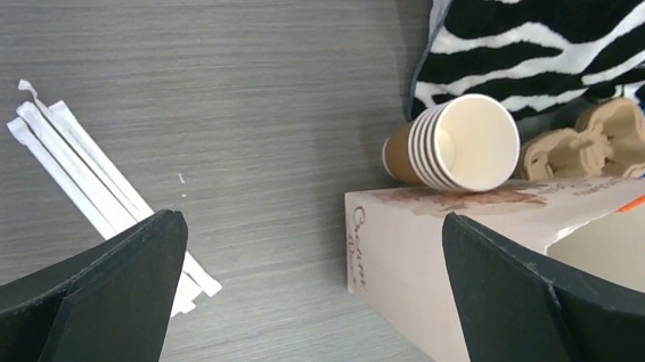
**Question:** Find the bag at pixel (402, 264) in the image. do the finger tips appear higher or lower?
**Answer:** higher

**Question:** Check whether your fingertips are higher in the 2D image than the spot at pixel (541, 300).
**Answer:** yes

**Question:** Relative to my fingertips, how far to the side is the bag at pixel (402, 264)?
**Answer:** 6.9 centimetres right

